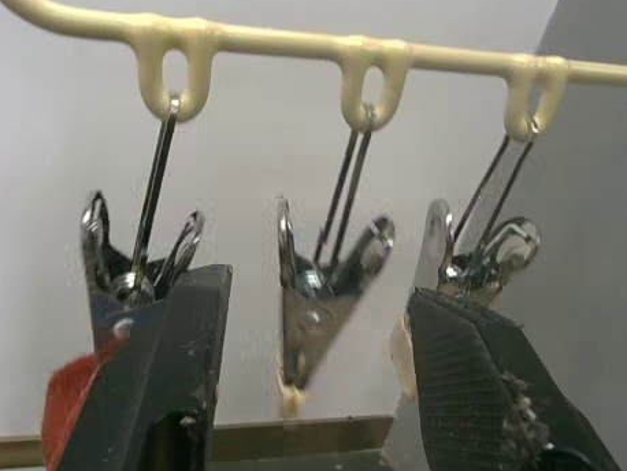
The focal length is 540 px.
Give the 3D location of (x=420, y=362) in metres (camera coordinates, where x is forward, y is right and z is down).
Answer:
(0.098, 0.020, 0.023)

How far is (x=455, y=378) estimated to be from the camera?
83mm

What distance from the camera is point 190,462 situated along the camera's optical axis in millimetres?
63

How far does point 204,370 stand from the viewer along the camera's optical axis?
67 millimetres

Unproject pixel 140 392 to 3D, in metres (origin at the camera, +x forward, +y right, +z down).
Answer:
(0.063, -0.021, 0.019)

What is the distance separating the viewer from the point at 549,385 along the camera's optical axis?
71 mm

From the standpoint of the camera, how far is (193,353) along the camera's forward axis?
6.9 cm

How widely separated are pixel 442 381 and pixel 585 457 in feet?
0.09

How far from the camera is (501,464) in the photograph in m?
0.07

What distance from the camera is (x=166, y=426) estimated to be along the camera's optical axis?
0.198 feet

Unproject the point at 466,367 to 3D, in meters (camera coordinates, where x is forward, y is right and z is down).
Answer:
(0.080, 0.022, 0.020)

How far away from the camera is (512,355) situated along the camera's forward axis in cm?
7.5

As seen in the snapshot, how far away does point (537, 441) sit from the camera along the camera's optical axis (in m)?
0.06
